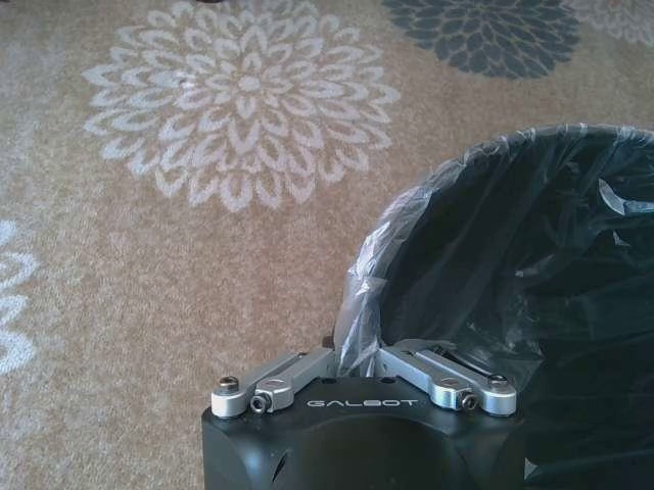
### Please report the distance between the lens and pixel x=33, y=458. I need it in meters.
Maybe 0.364 meters.

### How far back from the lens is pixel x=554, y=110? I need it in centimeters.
About 64.8 centimeters.

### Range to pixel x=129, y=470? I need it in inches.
Around 14.5 inches.

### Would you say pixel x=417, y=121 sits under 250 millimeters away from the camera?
no

